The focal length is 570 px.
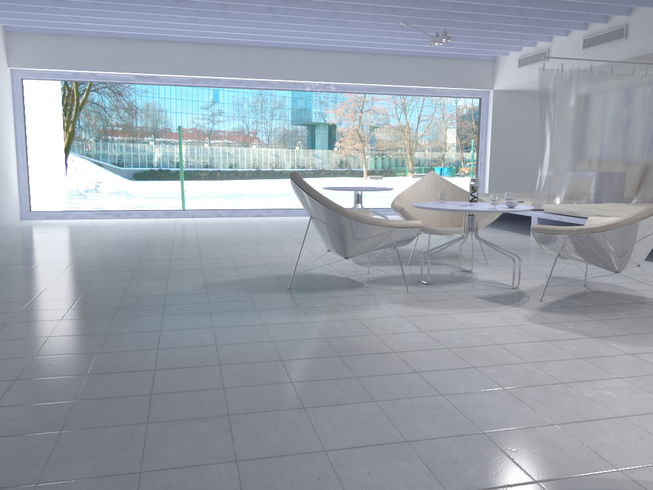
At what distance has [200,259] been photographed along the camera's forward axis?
4.74 metres

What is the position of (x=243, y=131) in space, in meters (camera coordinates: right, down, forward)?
(-1.45, -1.99, 9.91)

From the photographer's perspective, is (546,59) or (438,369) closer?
(438,369)

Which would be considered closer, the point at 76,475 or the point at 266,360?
the point at 76,475

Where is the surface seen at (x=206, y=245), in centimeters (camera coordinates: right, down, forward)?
(-119, 0, 558)

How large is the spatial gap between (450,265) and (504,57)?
5.39 meters

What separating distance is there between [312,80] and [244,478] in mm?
7473

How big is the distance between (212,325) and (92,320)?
2.07 ft

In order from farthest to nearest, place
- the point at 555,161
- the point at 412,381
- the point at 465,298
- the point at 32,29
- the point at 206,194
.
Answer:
the point at 206,194 > the point at 32,29 > the point at 555,161 > the point at 465,298 > the point at 412,381

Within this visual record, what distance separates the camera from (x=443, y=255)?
5.11 meters

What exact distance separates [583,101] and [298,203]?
5321 mm

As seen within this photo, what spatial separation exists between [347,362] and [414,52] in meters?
7.24

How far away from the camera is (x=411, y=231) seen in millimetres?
3493

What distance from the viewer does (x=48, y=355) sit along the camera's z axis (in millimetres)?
2376

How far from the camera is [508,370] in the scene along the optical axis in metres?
2.26

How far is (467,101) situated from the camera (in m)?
10.8

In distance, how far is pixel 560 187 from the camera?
6.36 m

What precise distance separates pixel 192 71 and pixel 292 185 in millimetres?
4963

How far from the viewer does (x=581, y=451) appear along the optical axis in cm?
163

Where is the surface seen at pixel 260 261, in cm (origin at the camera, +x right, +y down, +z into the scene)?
(-55, 14, 471)

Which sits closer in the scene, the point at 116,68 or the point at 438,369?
the point at 438,369

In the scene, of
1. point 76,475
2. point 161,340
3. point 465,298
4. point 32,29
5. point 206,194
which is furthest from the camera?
point 206,194

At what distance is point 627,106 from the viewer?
6.42 m
